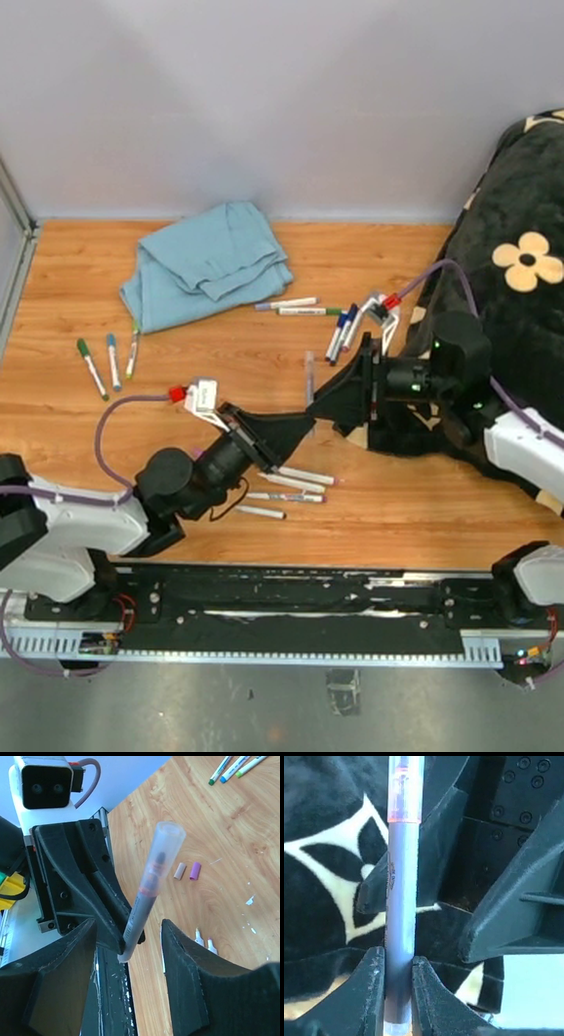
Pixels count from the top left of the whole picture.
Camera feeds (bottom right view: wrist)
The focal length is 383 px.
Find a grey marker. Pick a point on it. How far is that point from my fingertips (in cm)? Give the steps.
Where the fingertips would meet: pixel (399, 963), depth ≈ 14.9 cm
Grey marker: pixel (404, 864), depth ≈ 13.5 cm
Ahead = object depth - fingertip depth = 13.5 - 14.9 = -1.4 cm
Right of the fingertips ≈ 0.2 cm
Down from the fingertips ≈ -3.6 cm
Straight-line distance = √(ahead² + right² + down²) = √((-1.4)² + 0.2² + (-3.6)²) = 3.9 cm
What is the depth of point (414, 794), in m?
0.13
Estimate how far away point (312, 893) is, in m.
0.32
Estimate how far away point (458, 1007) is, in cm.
9.3
